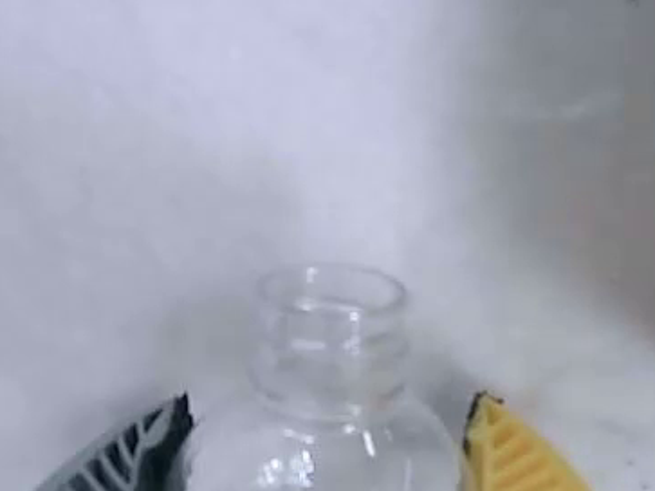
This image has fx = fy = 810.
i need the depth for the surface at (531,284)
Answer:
11.9 centimetres
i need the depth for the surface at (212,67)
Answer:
11.0 centimetres
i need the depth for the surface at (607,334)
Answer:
12.2 centimetres
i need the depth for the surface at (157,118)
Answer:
11.1 centimetres
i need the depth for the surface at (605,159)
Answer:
11.5 centimetres
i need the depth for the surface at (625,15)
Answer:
11.0 centimetres
